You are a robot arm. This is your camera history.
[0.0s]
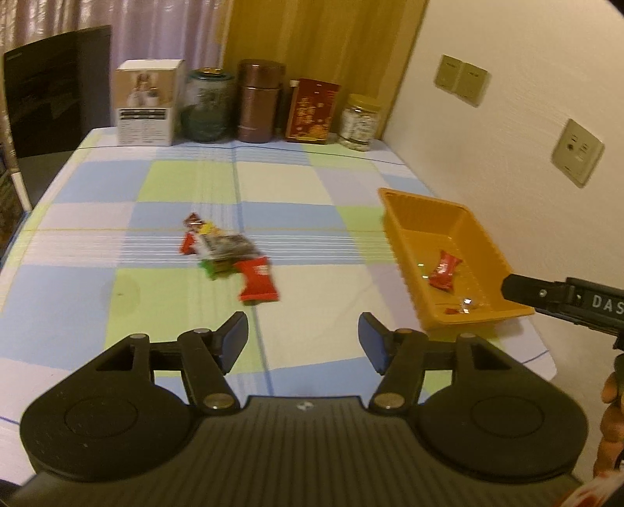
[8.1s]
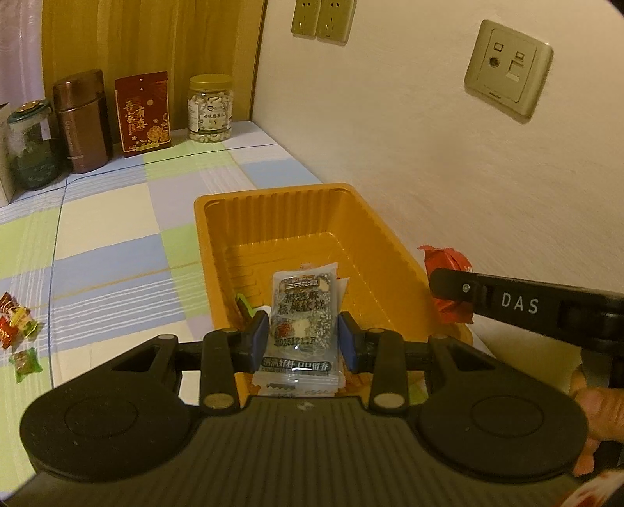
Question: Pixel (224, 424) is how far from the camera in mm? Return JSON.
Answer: {"answer_mm": 52}

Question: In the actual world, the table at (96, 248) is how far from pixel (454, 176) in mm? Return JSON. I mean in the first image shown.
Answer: {"answer_mm": 720}

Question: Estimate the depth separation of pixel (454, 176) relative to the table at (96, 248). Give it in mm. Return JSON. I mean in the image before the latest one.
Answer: {"answer_mm": 266}

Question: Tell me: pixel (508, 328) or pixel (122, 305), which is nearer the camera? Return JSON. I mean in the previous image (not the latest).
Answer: {"answer": "pixel (122, 305)"}

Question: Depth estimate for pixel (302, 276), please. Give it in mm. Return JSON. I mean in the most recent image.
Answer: {"answer_mm": 173}

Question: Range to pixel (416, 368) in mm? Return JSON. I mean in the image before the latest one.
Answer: {"answer_mm": 75}

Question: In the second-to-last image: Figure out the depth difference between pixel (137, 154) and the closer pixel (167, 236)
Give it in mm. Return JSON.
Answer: {"answer_mm": 143}

